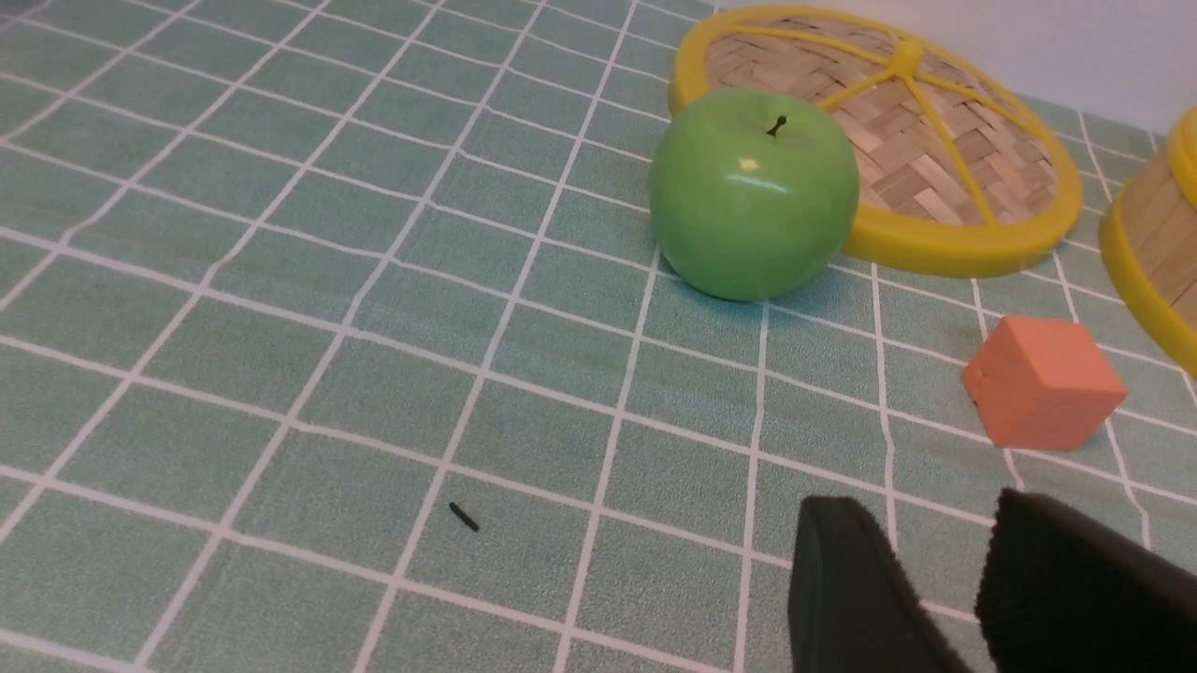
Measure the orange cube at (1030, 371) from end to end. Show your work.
Physical size ≈ 5.5 cm
Opposite edges: (998, 323), (1079, 445)
Size in the image = √((1079 − 998)² + (445 − 323)²) = 146 px
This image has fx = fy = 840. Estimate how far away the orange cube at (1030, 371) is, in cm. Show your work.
Distance from the camera = focal length × physical size / size in the image = 840 × 5.5 / 146 = 31.6 cm
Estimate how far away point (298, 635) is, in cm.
21.2
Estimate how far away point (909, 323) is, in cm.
35.2
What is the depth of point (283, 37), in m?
0.396
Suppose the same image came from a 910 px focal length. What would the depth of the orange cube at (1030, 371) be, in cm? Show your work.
Distance from the camera = focal length × physical size / size in the image = 910 × 5.5 / 146 = 34.3 cm
